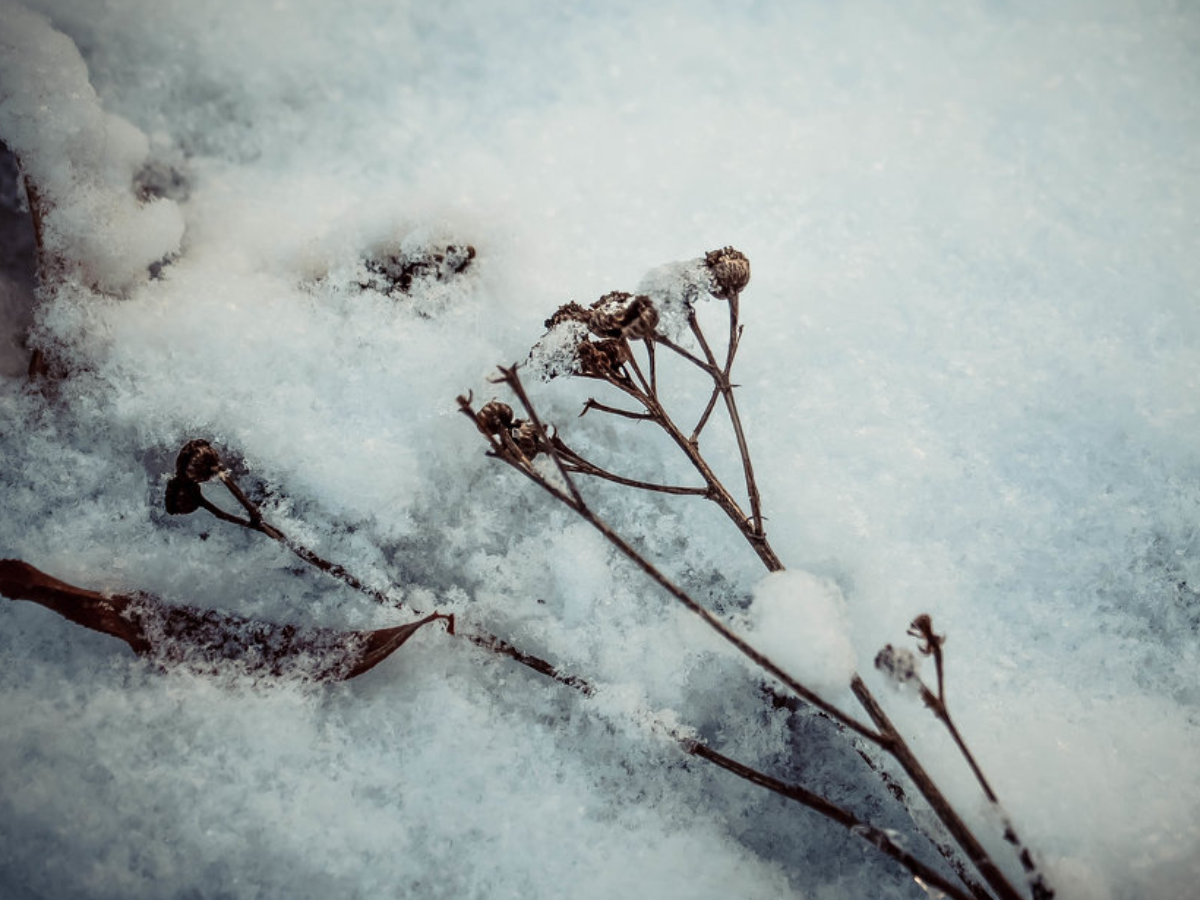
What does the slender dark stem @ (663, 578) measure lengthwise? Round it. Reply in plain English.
At its longest, the slender dark stem @ (663, 578) measures roughly 9 cm.
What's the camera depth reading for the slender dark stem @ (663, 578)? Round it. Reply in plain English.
The slender dark stem @ (663, 578) has a depth from the camera of 16 cm.
